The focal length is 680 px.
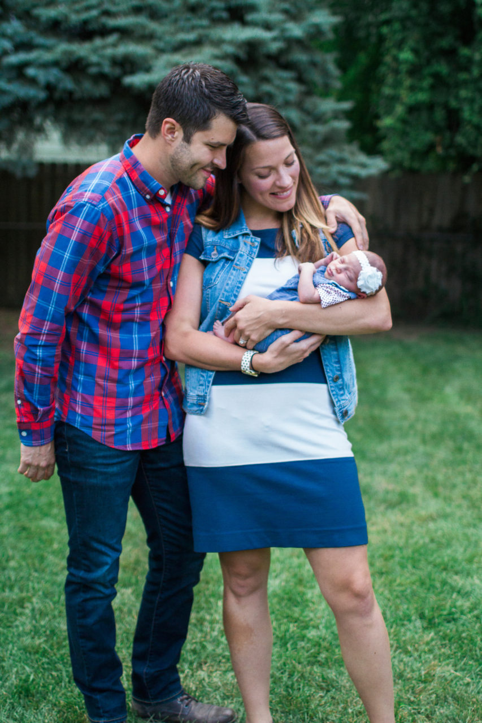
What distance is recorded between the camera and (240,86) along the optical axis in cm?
686

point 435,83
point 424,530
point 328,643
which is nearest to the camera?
point 328,643

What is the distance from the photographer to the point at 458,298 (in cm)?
1102

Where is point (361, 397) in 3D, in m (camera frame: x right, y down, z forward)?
(1.19, 0.35, 6.73)

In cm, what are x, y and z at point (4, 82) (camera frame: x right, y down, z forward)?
(-229, -271, 664)

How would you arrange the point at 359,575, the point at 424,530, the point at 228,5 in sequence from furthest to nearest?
the point at 228,5
the point at 424,530
the point at 359,575

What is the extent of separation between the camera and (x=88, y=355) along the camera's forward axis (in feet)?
6.86

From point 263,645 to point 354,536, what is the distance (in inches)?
21.2

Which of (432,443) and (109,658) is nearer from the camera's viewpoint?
(109,658)

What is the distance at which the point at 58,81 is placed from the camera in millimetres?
6863

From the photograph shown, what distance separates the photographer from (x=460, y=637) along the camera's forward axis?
288 centimetres

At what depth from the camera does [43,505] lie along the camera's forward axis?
4285 mm

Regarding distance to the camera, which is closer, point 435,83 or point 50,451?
point 50,451

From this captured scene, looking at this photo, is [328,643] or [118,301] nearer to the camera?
[118,301]

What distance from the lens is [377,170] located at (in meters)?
7.90

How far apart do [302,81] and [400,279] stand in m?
4.29

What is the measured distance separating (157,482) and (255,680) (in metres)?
0.73

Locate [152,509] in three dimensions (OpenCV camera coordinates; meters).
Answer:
(-0.30, 0.50, 2.33)

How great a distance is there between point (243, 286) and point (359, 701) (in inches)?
62.4

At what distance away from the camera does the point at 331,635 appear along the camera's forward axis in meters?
2.95

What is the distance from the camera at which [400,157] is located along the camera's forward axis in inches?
429

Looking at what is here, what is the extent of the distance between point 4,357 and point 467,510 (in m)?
5.78

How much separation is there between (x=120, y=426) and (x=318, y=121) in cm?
653
